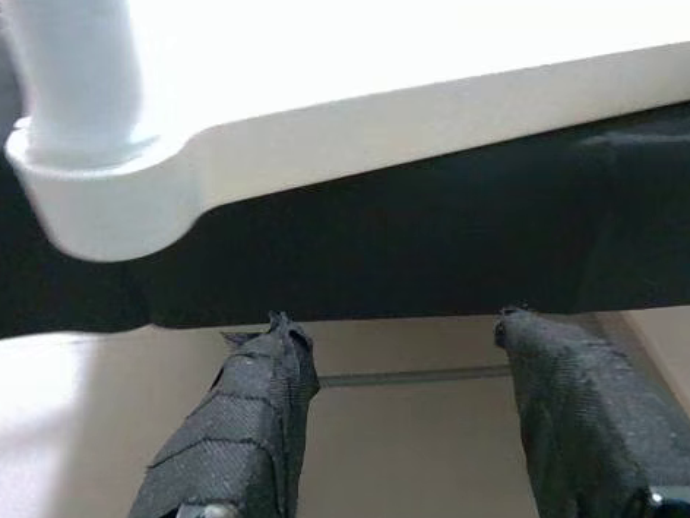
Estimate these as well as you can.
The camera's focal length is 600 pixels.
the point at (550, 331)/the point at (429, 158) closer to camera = the point at (550, 331)
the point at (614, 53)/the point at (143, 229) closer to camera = the point at (143, 229)
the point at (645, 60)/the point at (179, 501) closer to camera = the point at (179, 501)
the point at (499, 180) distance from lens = 11.1 inches
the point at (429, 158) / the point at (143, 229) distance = 5.1 inches
